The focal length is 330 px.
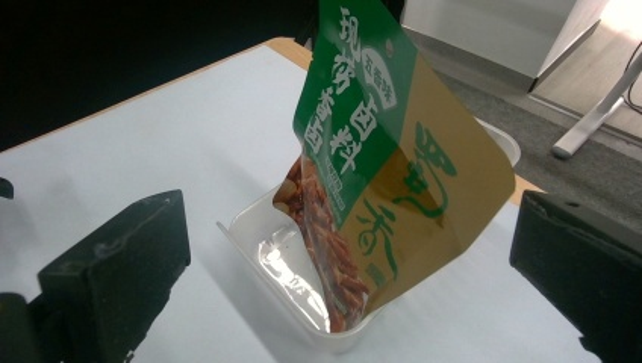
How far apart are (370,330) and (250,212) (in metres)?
0.144

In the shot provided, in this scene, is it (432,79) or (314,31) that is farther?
(314,31)

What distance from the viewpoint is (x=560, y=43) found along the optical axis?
4.625 feet

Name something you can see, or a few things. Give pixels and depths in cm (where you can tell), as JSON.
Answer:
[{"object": "bag", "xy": [379, 152], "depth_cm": 17.3}, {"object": "container", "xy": [250, 245]}]

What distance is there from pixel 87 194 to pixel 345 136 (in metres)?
0.336

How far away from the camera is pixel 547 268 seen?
0.074 m

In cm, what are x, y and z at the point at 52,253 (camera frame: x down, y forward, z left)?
(7.3, 32.8, 26.9)

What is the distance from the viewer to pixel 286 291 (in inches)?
11.58

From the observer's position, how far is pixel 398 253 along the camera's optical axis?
6.63 inches

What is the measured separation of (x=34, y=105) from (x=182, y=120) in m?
0.903

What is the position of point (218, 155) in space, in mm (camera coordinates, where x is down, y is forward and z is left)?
(-32, 408, 126)

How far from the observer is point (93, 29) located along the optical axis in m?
1.001

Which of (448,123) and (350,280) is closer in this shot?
(448,123)

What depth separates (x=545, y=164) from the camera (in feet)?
4.037

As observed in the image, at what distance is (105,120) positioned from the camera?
1.499 ft

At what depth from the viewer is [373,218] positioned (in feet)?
0.594

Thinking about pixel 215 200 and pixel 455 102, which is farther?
pixel 215 200

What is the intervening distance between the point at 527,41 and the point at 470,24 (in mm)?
266
